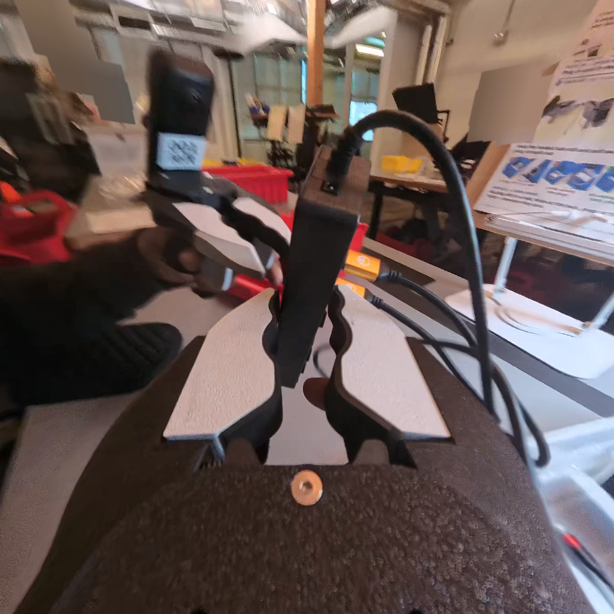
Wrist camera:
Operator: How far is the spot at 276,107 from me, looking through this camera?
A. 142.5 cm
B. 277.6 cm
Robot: B.
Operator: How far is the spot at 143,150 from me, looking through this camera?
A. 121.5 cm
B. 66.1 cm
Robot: A.
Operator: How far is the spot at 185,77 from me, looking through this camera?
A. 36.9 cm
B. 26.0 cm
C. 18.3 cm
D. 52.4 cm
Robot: C.
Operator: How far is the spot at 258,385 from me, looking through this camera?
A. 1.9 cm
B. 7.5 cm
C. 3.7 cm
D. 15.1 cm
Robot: B.
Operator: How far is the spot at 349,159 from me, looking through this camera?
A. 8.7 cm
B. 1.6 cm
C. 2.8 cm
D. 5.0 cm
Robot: A.
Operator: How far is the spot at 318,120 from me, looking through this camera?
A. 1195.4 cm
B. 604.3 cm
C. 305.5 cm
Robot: C.
